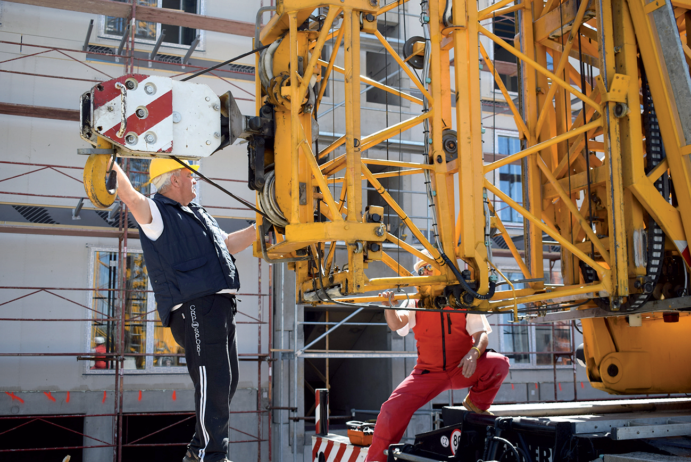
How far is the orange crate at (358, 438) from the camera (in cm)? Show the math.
Opposite edges: (347, 435), (372, 439)
True size ≈ 23.7 cm
Size in pixels = √((372 - 347)² + (439 - 435)²) = 25 px
Focal length ≈ 670 px
Depth = focal length · true size / size in pixels = 670 · 23.7 / 25 = 635.2 cm
